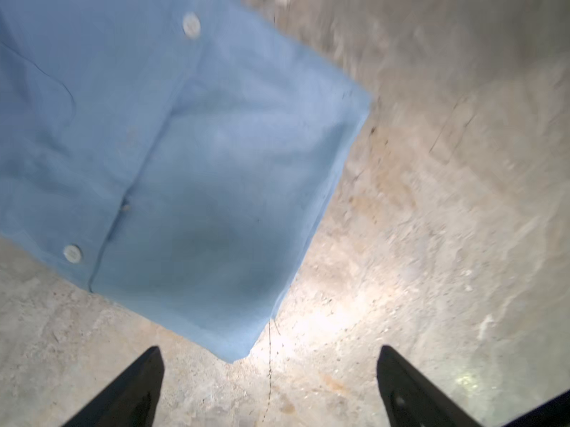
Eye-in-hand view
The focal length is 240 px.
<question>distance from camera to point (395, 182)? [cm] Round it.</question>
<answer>21 cm</answer>
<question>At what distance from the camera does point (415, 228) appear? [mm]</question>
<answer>214 mm</answer>
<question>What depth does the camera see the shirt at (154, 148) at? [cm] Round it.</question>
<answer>15 cm</answer>
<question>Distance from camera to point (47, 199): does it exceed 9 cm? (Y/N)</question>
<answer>Y</answer>
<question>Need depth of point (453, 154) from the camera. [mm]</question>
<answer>219 mm</answer>
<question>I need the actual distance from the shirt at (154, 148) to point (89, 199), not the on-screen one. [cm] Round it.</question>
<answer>5 cm</answer>
